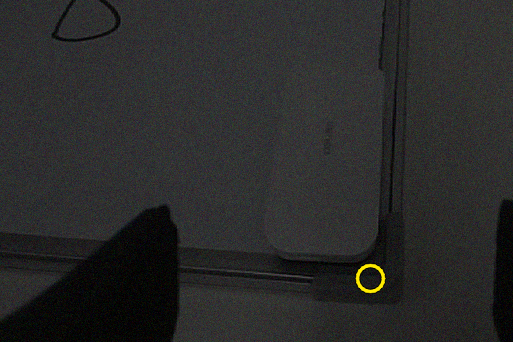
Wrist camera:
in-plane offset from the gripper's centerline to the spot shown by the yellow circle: 0.8 inches right and 5.4 inches down.
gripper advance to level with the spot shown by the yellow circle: 6.3 inches.
